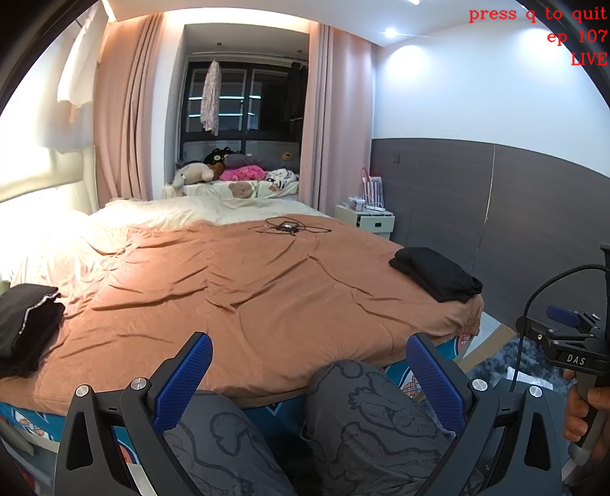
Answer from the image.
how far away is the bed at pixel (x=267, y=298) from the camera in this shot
59.0 centimetres.
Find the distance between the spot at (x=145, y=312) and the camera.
47.7 centimetres.
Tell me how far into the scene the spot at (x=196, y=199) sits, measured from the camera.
136.6 centimetres.
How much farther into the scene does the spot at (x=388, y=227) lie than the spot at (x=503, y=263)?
87.5 centimetres.
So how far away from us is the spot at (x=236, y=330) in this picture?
46.2 centimetres.
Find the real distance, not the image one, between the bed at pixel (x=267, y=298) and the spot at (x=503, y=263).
139.2 centimetres.
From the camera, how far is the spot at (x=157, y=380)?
6.3 centimetres.
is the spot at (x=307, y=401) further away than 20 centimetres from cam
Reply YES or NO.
YES.
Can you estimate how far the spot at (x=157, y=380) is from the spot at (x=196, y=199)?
152.0 centimetres.
